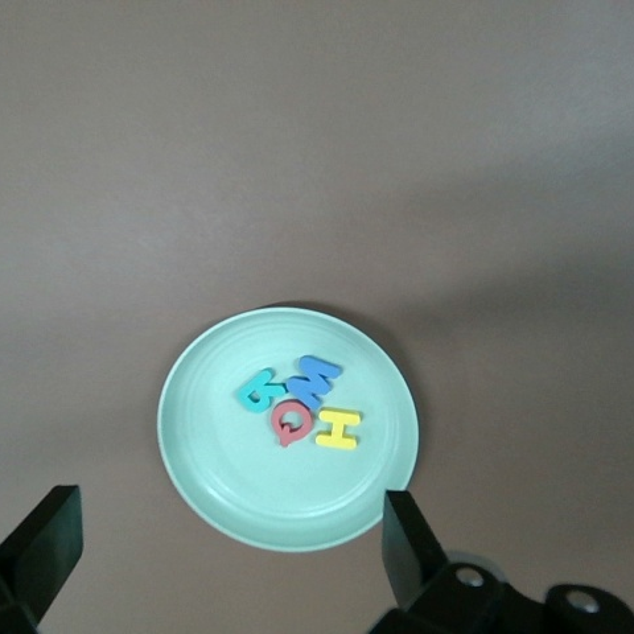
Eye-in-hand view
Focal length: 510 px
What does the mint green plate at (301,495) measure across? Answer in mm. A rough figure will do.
~197 mm
